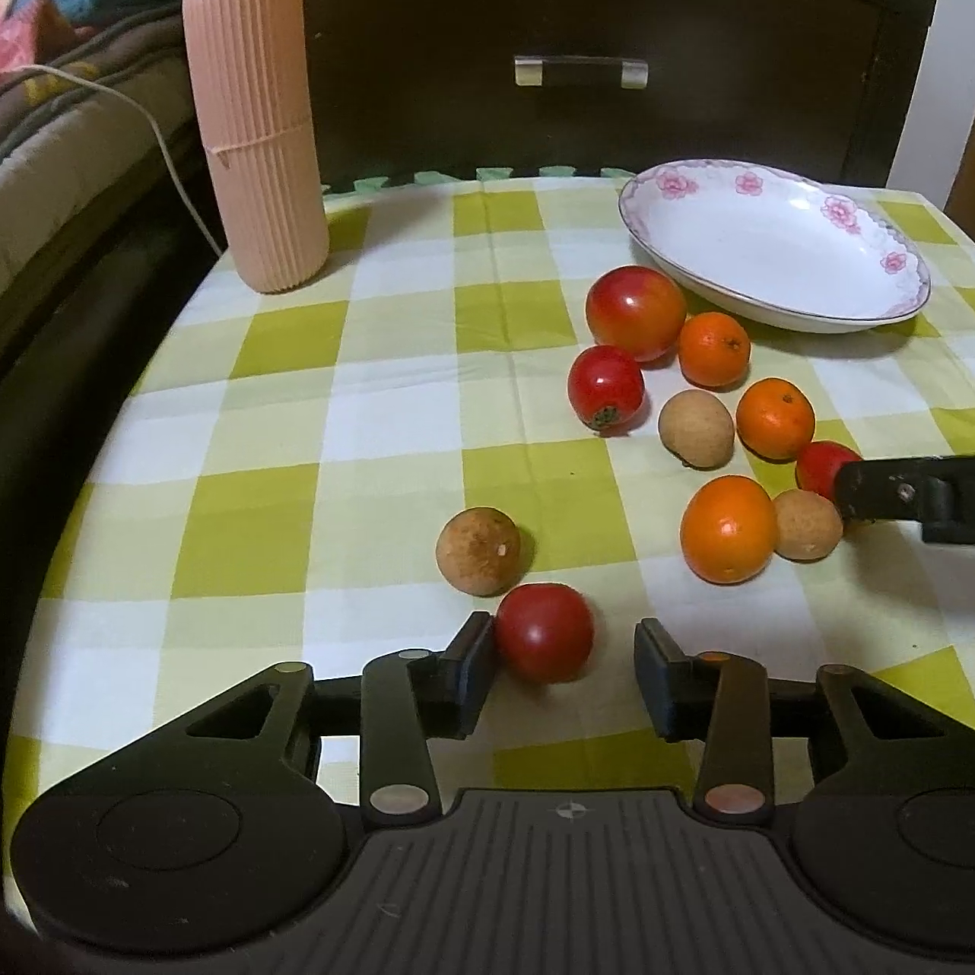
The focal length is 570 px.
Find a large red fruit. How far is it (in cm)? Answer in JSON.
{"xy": [633, 307], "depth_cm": 22.5}
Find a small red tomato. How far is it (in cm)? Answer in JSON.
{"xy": [544, 623], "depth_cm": 15.1}
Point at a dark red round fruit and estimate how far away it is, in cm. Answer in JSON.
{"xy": [819, 465], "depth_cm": 19.7}
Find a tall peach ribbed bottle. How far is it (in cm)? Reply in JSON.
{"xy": [274, 159], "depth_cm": 21.2}
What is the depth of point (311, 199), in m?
0.248
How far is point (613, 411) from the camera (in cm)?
21.2
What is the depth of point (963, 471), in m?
0.114
